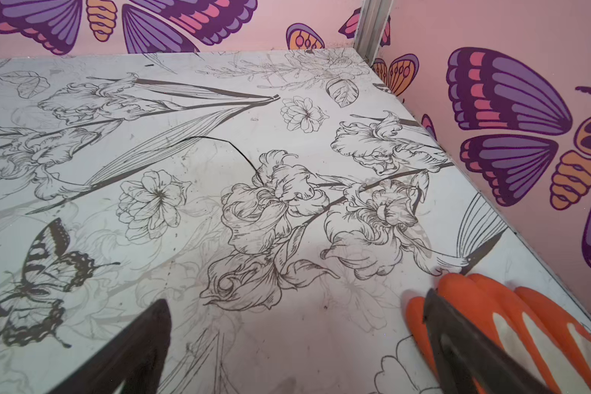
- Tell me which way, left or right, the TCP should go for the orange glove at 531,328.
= right
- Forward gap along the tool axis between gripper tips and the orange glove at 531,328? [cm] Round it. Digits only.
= 3
